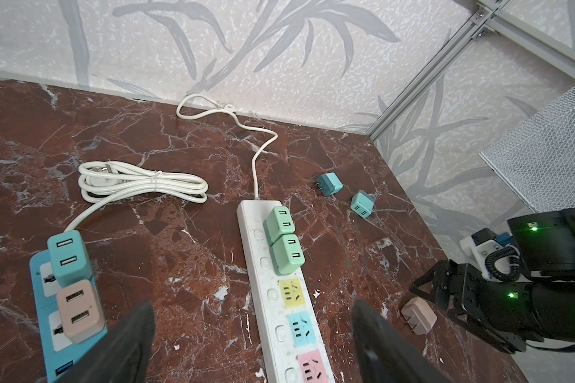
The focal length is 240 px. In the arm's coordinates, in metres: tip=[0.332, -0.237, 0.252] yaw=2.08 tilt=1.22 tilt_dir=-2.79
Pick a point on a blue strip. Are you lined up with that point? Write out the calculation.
Blue strip: pixel (43, 271)
Going straight down, the gripper lands at: (166, 371)
Offset right in the image ≈ -0.144 m
Offset up in the image ≈ 0.074 m
Image right, in the arm's axes = (cos(yaw), sin(yaw)) = (cos(2.08), sin(2.08)) = (-0.487, 0.873)
Image up, in the arm's axes = (-sin(yaw), cos(yaw)) = (-0.873, -0.487)
Move = offset right × image right + offset up × image up = -0.144 × (-0.487, 0.873) + 0.074 × (-0.873, -0.487) = (0.006, -0.162) m
Target = tip + move = (0.332, -0.237) + (0.006, -0.162) = (0.338, -0.399) m
Distance to move = √(0.006² + (-0.162)²) = 0.162 m
Lined up (within 0.02 m)? 0.162 ≥ 0.02, so no
